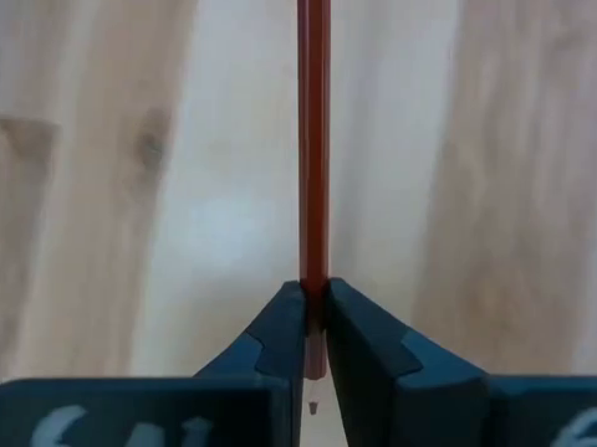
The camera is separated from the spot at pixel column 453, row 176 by 128 mm.
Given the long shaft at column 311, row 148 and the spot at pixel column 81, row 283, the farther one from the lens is the spot at pixel column 81, row 283.
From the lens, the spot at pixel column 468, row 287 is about 125 mm away.
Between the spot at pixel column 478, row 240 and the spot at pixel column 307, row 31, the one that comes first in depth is the spot at pixel column 307, row 31.
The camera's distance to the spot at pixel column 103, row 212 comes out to 137 mm.
